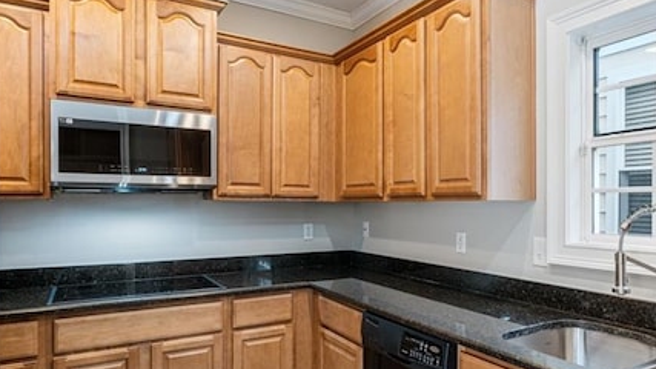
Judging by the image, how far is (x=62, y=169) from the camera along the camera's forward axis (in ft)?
7.96

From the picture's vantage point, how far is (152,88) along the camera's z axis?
2617mm

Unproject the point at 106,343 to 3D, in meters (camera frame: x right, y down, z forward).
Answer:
(-1.00, 0.74, 2.31)

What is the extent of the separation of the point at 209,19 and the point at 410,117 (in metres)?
1.25

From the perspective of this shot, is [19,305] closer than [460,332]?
No

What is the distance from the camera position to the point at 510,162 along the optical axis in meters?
2.02

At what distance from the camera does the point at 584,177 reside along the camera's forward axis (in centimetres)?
196

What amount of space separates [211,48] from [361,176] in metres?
1.10

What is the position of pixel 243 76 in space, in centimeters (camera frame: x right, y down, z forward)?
(-49, -64, 292)

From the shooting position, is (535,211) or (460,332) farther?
(535,211)

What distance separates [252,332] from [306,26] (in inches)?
84.3

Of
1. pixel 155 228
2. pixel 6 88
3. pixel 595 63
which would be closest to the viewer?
pixel 595 63

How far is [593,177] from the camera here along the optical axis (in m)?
1.95

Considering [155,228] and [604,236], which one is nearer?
[604,236]

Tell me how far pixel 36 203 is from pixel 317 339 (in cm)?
167

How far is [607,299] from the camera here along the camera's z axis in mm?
1725

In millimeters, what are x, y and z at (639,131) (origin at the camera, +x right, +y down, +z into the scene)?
(1257, -215, 1772)

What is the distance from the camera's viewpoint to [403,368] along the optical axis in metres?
1.89

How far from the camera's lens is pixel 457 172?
209 cm

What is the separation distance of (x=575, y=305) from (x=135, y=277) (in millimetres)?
2382

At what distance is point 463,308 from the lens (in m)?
2.02

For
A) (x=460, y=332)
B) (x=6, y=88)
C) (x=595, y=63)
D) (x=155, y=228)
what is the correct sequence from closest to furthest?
(x=460, y=332) < (x=595, y=63) < (x=6, y=88) < (x=155, y=228)

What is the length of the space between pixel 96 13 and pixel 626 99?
251cm
